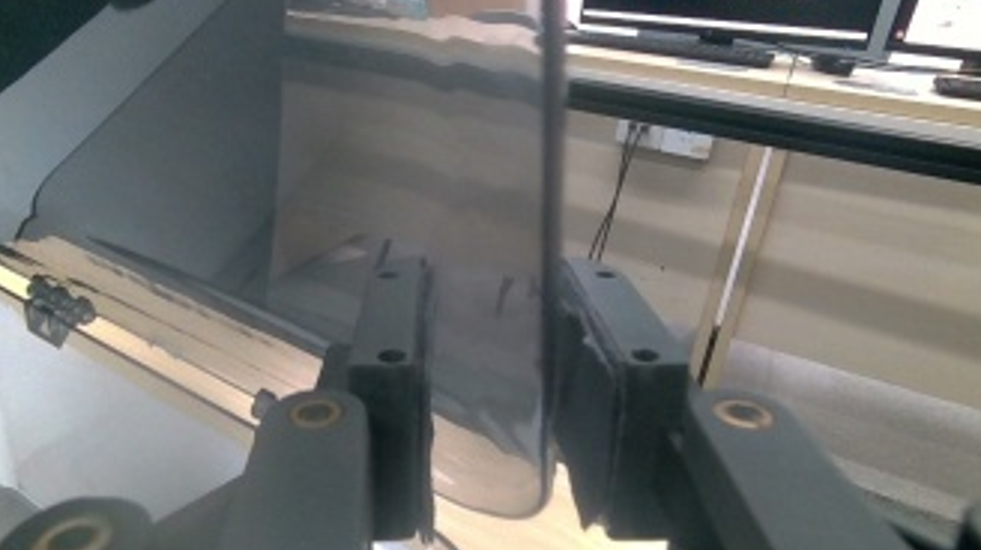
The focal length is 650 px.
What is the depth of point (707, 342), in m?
1.30
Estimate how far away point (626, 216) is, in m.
1.27
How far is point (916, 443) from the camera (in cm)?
140.1
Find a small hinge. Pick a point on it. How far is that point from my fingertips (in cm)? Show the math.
Where the fingertips would meet: at (486, 308), depth ≈ 11.2 cm
Small hinge: at (55, 306), depth ≈ 20.3 cm
Forward = object depth - fingertip depth = 20.3 - 11.2 = 9.1 cm
Right of the fingertips ≈ -12.8 cm
Down from the fingertips ≈ 0.5 cm
Total distance = √(forward² + right² + down²) = √(9.1² + (-12.8)² + 0.5²) = 15.7 cm
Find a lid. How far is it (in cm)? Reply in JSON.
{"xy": [177, 168], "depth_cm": 14.6}
